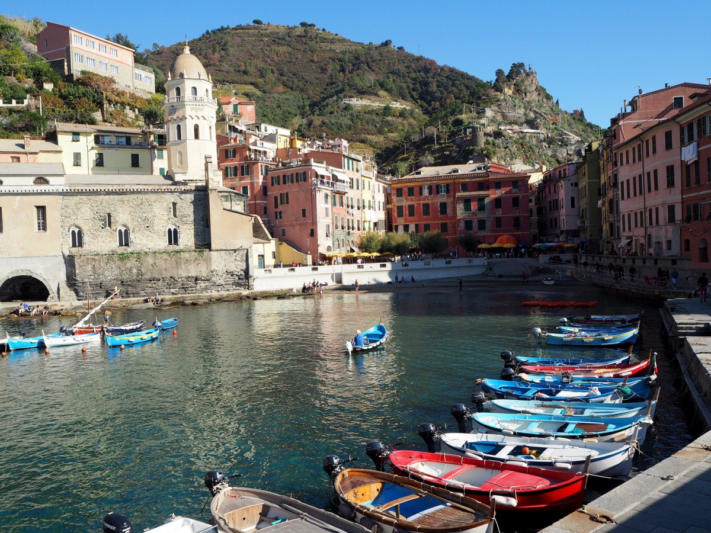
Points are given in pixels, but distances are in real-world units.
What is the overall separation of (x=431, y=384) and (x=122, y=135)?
61.5 m

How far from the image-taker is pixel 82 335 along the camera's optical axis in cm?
3884

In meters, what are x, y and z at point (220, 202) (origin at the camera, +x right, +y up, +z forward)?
(-14.29, 6.75, 63.03)

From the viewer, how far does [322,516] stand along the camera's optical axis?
1130 centimetres

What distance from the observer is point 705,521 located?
29.2 ft

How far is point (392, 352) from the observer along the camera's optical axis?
3228 centimetres

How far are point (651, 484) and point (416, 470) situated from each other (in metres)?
5.05

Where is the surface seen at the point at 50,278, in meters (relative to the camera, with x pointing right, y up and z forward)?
(-29.42, -1.11, 57.25)

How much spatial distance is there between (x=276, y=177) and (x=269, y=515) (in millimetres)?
65399

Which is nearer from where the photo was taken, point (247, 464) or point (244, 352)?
point (247, 464)

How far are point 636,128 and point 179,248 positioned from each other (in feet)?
155

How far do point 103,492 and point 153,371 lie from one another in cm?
1472

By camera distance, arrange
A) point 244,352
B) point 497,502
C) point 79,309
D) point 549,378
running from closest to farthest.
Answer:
point 497,502, point 549,378, point 244,352, point 79,309

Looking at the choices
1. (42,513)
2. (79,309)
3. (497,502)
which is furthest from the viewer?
(79,309)

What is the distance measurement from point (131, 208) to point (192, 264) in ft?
27.5

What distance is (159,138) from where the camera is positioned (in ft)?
252

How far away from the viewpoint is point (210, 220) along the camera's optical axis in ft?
205

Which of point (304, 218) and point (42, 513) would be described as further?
point (304, 218)

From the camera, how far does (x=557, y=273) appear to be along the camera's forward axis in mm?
64500

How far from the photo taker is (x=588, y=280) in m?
60.1

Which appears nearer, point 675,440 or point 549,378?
point 675,440

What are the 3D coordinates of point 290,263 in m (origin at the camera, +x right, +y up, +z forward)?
(-7.93, 0.39, 72.00)

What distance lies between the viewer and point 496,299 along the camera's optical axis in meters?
52.2
